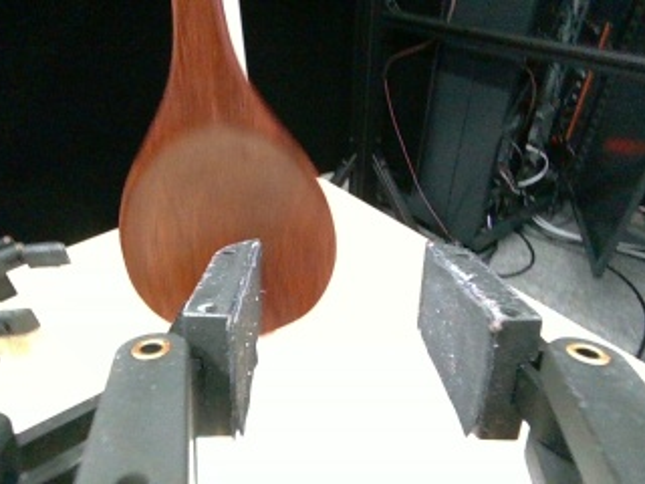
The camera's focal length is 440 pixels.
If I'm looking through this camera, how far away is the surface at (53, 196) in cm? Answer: 100.6
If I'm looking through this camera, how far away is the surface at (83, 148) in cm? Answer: 100.3
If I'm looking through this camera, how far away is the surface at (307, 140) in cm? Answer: 139.8
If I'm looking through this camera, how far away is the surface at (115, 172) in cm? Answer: 108.2
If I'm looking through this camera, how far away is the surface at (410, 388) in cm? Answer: 39.9
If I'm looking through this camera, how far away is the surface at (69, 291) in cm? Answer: 49.4
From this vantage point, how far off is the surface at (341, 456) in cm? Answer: 33.8
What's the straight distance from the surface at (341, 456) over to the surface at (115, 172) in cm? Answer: 98.0
